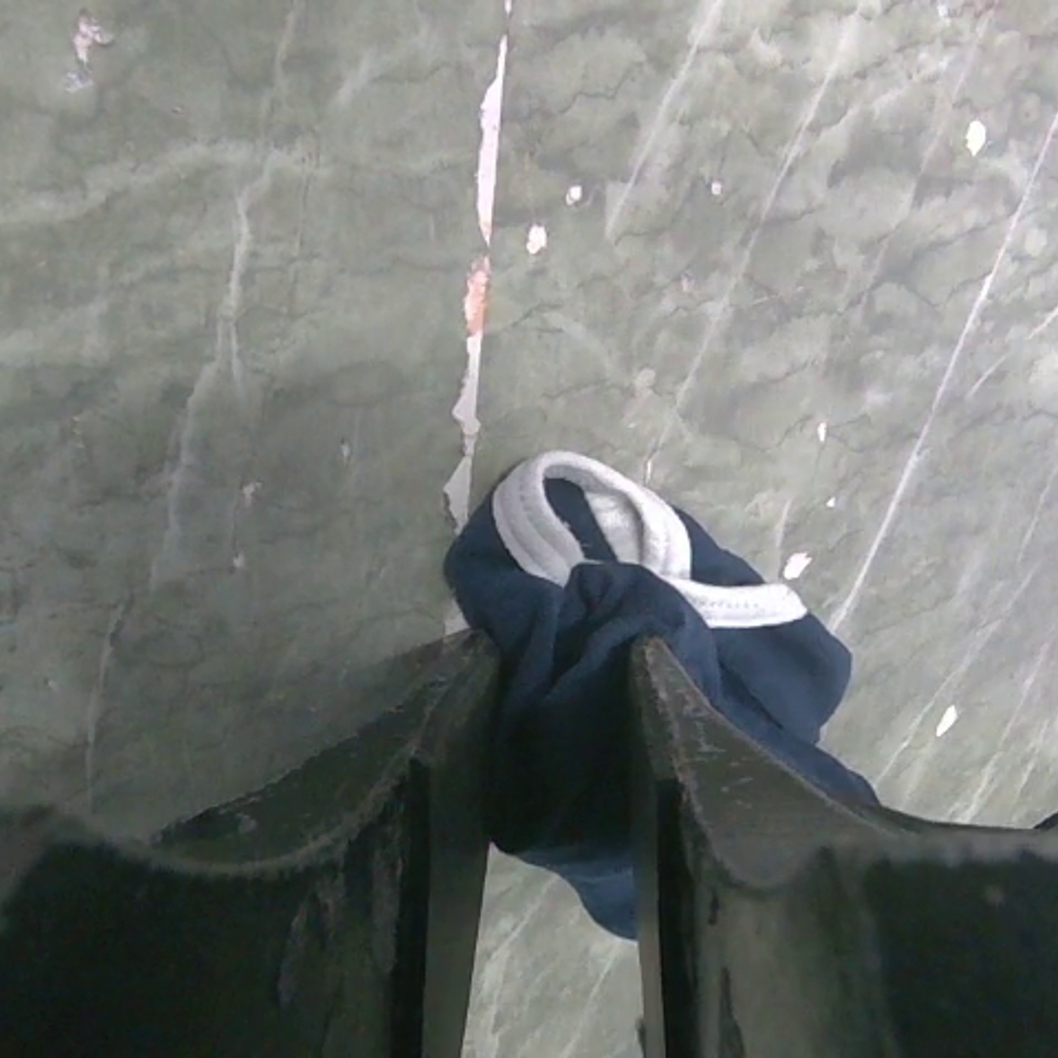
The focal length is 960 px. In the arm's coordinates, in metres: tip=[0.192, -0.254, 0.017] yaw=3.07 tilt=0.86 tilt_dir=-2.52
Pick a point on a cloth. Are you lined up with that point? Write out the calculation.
Cloth: at (583, 567)
Where the gripper would land if it went straight down: (558, 646)
Error right in the image ≈ 0.004 m
Error up in the image ≈ 0.012 m
Image right, in the arm's axes = (cos(yaw), sin(yaw)) = (cos(3.07), sin(3.07)) = (-0.997, 0.072)
Image up, in the arm's axes = (-sin(yaw), cos(yaw)) = (-0.072, -0.997)
Move = error right · image right + error up · image up = 0.004 · (-0.997, 0.072) + 0.012 · (-0.072, -0.997) = (-0.005, -0.012) m
Goal = tip + move = (0.192, -0.254) + (-0.005, -0.012) = (0.187, -0.266) m
Length of the move = √((-0.005)² + (-0.012)²) = 0.013 m
Lined up (within 0.02 m)? 0.013 < 0.02, so yes
